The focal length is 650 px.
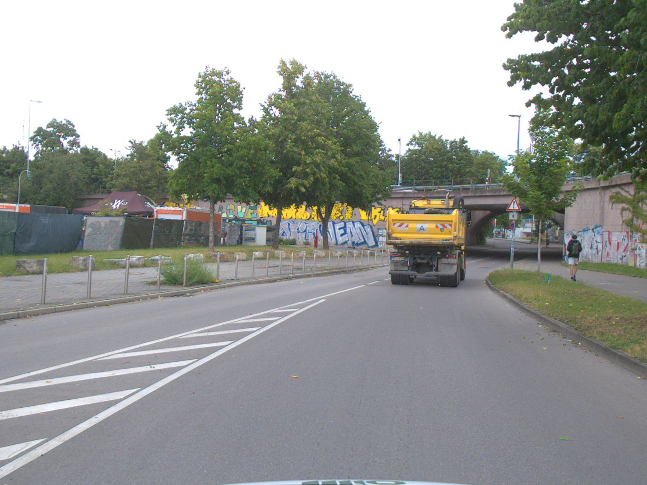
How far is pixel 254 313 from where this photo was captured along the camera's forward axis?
537 inches

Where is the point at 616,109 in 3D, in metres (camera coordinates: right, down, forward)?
(4.75, -2.06, 10.61)

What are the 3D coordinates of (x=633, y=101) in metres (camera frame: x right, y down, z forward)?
(4.61, -2.00, 9.73)

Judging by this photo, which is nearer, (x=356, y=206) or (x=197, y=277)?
(x=197, y=277)

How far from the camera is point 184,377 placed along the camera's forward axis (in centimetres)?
708

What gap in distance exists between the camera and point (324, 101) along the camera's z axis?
161ft

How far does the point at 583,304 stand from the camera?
14.7 m

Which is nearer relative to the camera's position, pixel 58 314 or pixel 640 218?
pixel 58 314

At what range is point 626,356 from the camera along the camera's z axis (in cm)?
866

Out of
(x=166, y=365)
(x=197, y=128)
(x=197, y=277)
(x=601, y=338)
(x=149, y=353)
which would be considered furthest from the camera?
(x=197, y=128)

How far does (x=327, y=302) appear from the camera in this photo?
16575mm

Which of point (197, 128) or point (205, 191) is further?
point (205, 191)

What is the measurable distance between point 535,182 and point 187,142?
19.2m

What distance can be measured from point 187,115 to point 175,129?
3.88 ft

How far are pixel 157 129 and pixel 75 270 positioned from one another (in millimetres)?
13349

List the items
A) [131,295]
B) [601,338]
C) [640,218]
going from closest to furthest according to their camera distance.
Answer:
[601,338] → [131,295] → [640,218]

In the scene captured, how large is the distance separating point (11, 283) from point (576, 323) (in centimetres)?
1435

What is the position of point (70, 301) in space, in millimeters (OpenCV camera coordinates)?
(-5433, 1201, 13962)

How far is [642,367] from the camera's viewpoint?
26.7 feet

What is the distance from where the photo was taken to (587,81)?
11445 mm

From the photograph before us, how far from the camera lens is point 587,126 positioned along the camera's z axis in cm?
1138

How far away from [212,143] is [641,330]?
1118 inches

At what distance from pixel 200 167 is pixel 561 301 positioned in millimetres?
24710
